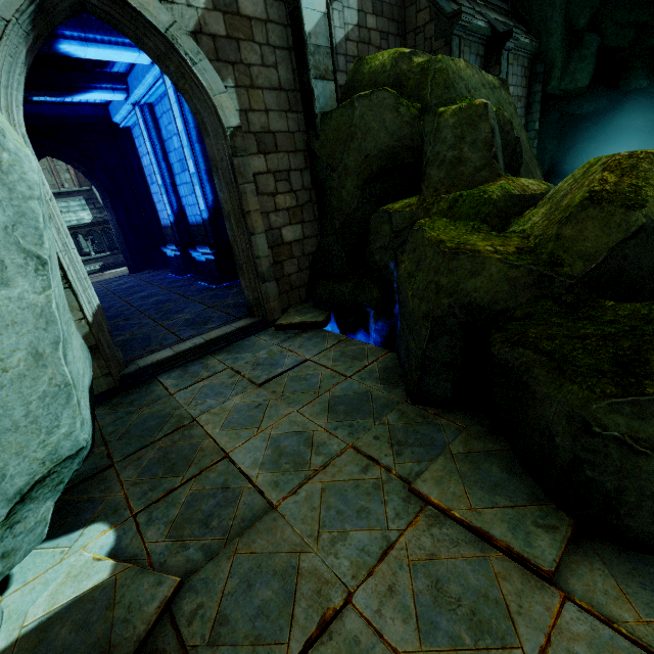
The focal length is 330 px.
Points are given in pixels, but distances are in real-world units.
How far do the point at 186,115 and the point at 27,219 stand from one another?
823 cm

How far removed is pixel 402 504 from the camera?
8.77ft

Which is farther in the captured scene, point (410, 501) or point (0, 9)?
point (0, 9)

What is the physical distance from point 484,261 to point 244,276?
14.8ft

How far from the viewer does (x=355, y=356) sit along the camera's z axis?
5082 mm

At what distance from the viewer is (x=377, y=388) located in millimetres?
4227

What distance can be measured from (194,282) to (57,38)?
6.25 metres

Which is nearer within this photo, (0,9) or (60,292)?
(60,292)

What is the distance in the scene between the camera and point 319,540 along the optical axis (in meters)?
2.50

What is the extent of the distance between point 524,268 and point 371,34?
30.7ft

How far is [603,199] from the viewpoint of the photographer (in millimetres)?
2775

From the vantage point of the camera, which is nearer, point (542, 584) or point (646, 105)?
point (542, 584)

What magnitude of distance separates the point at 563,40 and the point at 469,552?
17830 millimetres

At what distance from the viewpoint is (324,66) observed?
20.0 feet

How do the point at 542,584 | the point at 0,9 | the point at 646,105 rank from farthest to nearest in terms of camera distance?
the point at 646,105
the point at 0,9
the point at 542,584

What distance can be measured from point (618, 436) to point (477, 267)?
1.76 metres

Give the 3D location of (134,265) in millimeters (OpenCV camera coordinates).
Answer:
(-8505, -2730, 14438)

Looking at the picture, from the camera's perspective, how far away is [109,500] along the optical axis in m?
3.17

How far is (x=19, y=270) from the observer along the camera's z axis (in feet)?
7.13

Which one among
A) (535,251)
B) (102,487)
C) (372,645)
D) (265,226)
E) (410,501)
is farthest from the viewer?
(265,226)

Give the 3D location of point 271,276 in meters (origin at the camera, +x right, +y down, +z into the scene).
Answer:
(-1.12, -1.01, 6.55)

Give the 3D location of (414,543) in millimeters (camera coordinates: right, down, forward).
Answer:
(635, 1571, 2377)

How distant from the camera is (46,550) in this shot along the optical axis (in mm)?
2768
